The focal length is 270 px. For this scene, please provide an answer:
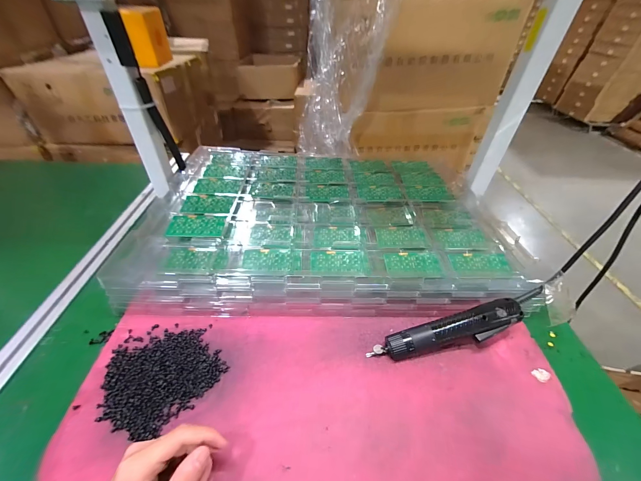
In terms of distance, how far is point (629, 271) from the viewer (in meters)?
1.485

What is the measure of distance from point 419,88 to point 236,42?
1.964 m

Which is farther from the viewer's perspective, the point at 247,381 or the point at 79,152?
the point at 79,152

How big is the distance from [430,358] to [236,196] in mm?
443

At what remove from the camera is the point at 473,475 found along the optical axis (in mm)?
289

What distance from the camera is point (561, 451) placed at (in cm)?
30.6

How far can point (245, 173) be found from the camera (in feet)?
2.069

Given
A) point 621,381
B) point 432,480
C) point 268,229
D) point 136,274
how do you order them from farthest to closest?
point 621,381 > point 268,229 > point 136,274 > point 432,480

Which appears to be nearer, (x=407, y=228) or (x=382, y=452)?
(x=382, y=452)

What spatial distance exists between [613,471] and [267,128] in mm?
2431

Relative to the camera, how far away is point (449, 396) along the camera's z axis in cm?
34.6

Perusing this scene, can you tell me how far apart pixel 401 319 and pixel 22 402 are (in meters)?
0.508

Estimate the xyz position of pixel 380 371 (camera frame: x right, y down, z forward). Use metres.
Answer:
(0.081, 0.177, 0.368)

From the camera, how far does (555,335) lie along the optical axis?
0.423 metres

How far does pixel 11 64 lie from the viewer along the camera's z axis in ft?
3.106

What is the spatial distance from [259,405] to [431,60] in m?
0.950

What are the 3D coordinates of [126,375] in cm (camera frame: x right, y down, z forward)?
(-24.5, 17.0, 34.4)

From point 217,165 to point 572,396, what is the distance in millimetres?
741

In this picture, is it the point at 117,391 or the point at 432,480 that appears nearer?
the point at 432,480

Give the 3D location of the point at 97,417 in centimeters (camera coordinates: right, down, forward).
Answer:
(-25.7, 20.4, 31.3)

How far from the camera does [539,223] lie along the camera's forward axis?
1.913m

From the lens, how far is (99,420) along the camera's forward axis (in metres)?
0.311

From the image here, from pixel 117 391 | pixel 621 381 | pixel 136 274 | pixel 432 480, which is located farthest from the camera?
pixel 621 381
